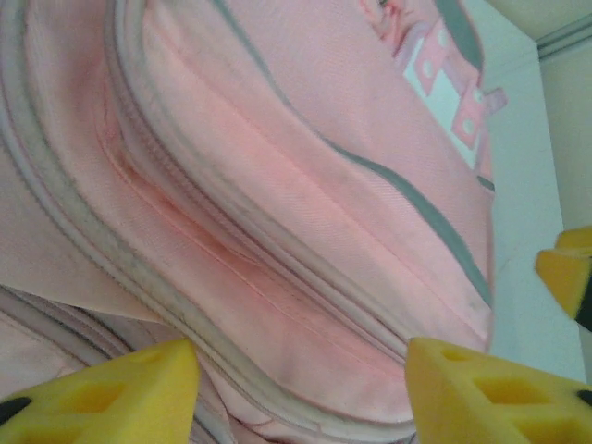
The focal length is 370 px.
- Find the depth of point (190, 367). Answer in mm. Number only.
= 88
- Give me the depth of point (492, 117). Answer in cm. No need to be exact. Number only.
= 50
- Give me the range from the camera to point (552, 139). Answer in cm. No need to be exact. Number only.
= 67
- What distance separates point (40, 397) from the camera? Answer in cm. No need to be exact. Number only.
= 6
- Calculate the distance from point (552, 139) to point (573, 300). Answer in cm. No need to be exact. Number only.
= 61
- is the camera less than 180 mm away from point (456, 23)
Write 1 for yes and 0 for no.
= 0
